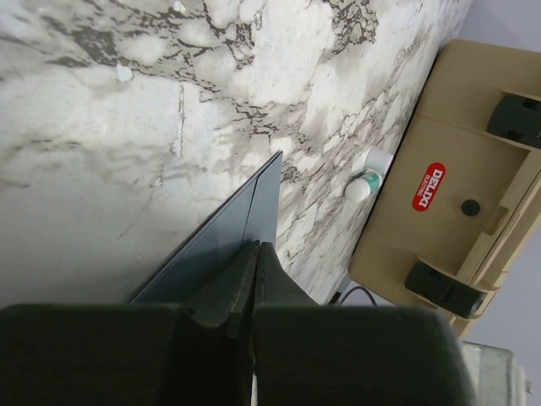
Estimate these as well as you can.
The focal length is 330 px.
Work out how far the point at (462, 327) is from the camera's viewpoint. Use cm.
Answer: The point at (462, 327) sits about 51.4cm away.
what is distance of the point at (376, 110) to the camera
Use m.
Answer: Looks like 0.265m.
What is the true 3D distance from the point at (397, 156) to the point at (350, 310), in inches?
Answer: About 20.9in.
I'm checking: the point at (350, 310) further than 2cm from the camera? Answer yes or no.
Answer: yes
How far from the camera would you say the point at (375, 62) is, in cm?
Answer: Close to 20.5cm.
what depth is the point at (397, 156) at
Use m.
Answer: About 0.521m.
